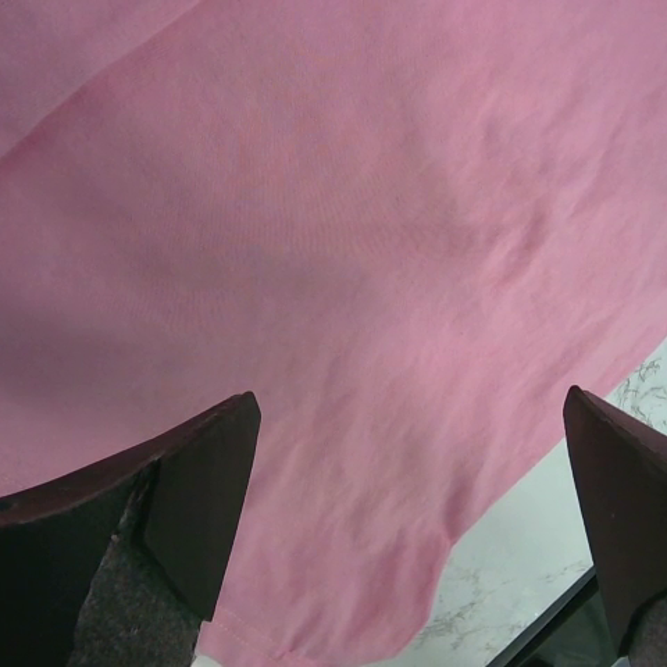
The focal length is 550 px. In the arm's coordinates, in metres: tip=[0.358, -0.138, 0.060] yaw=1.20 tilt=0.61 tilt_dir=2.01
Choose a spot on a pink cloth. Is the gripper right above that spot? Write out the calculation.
Pink cloth: at (398, 218)
Where the gripper would land: (345, 331)
Gap right in the image ≈ 0.020 m
Gap up in the image ≈ 0.038 m
Image right, in the arm's axes = (cos(yaw), sin(yaw)) = (cos(1.20), sin(1.20)) = (0.362, 0.932)
Image up, in the arm's axes = (-sin(yaw), cos(yaw)) = (-0.932, 0.362)
Move = gap right * image right + gap up * image up = 0.020 * (0.362, 0.932) + 0.038 * (-0.932, 0.362) = (-0.028, 0.032) m
New position = tip + move = (0.358, -0.138) + (-0.028, 0.032) = (0.330, -0.106) m
Length of the move = sqrt((-0.028)^2 + 0.032^2) = 0.043 m
Lined up (within 0.02 m)? 0.043 >= 0.02, so no
